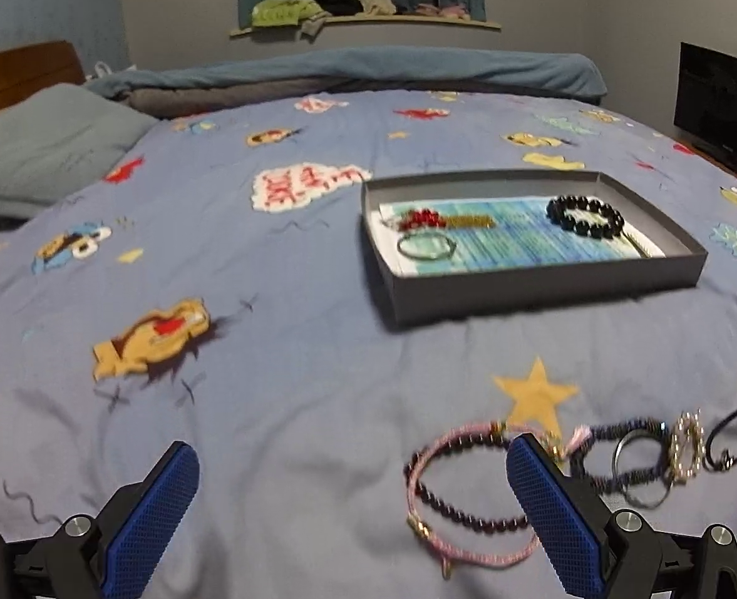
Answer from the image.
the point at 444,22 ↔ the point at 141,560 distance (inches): 103.4
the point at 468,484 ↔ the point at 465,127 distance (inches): 27.2
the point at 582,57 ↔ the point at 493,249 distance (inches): 52.6
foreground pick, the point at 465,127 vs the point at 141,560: point at 141,560
